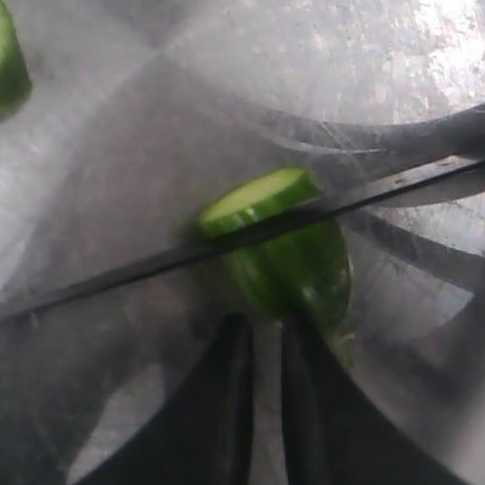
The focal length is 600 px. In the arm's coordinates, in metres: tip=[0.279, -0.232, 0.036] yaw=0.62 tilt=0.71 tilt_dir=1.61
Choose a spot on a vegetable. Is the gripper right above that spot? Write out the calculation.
Vegetable: at (293, 264)
Where the gripper would land: (257, 358)
Offset right in the picture ≈ 0.002 m
Offset up in the picture ≈ 0.018 m
Picture right, in the arm's axes = (cos(yaw), sin(yaw)) = (cos(0.62), sin(0.62)) = (0.814, 0.581)
Picture up, in the arm's axes = (-sin(yaw), cos(yaw)) = (-0.581, 0.814)
Move = offset right × picture right + offset up × picture up = 0.002 × (0.814, 0.581) + 0.018 × (-0.581, 0.814) = (-0.009, 0.016) m
Target = tip + move = (0.279, -0.232) + (-0.009, 0.016) = (0.270, -0.216) m
Distance to move = √((-0.009)² + 0.016²) = 0.018 m
Lined up (within 0.02 m)? 0.018 < 0.02, so yes
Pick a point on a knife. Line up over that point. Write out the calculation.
Knife: at (238, 240)
Where the gripper would land: (257, 358)
Offset right in the picture ≈ -0.008 m
Offset up in the picture ≈ 0.023 m
Picture right, in the arm's axes = (cos(yaw), sin(yaw)) = (cos(0.62), sin(0.62)) = (0.814, 0.581)
Picture up, in the arm's axes = (-sin(yaw), cos(yaw)) = (-0.581, 0.814)
Move = offset right × picture right + offset up × picture up = -0.008 × (0.814, 0.581) + 0.023 × (-0.581, 0.814) = (-0.020, 0.014) m
Target = tip + move = (0.279, -0.232) + (-0.020, 0.014) = (0.259, -0.218) m
Distance to move = √((-0.020)² + 0.014²) = 0.024 m
Lined up to begin with (within 0.02 m)? 0.024 ≥ 0.02, so no
